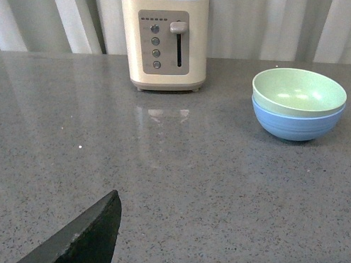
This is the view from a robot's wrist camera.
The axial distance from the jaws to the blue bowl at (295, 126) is 10.6 inches.
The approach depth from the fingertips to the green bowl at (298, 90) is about 15.3 inches.
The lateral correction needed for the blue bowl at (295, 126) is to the right.
